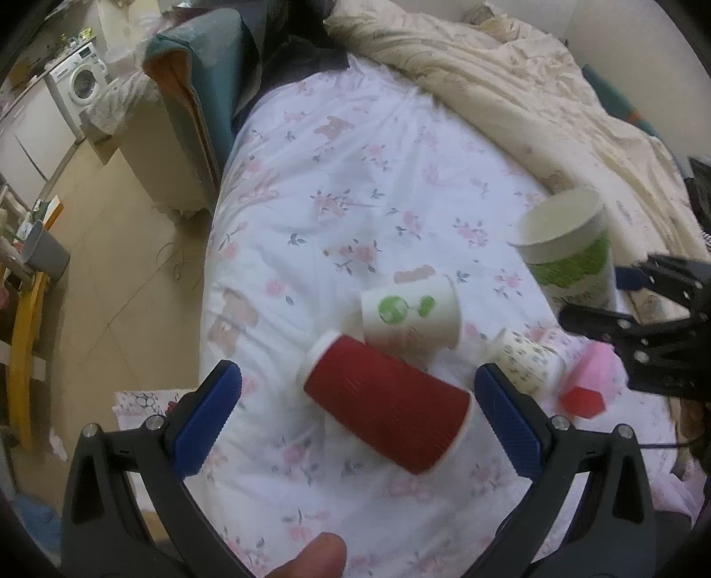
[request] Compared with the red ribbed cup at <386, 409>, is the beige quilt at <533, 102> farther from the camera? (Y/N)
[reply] Y.
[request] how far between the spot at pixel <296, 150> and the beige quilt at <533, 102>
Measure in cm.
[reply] The segment joining the spot at pixel <296, 150> and the beige quilt at <533, 102> has a length of 57 cm.
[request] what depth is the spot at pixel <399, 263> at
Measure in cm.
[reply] Looking through the camera, the spot at pixel <399, 263> is about 30 cm away.
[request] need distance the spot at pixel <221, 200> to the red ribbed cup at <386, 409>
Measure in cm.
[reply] The direct distance between the spot at pixel <221, 200> and the red ribbed cup at <386, 409> works out to 31 cm.
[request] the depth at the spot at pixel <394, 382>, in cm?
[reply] The spot at pixel <394, 382> lies at roughly 18 cm from the camera.
